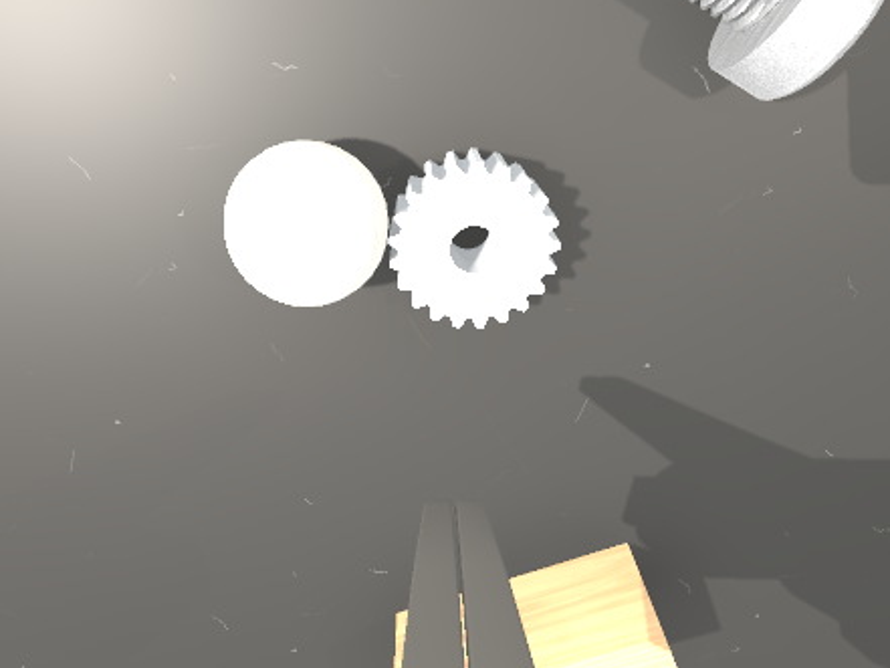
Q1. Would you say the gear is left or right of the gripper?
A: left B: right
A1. B

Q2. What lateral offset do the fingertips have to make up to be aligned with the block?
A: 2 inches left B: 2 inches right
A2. B

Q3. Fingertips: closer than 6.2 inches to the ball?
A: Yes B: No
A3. A

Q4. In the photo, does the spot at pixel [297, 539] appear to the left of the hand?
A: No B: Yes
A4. B

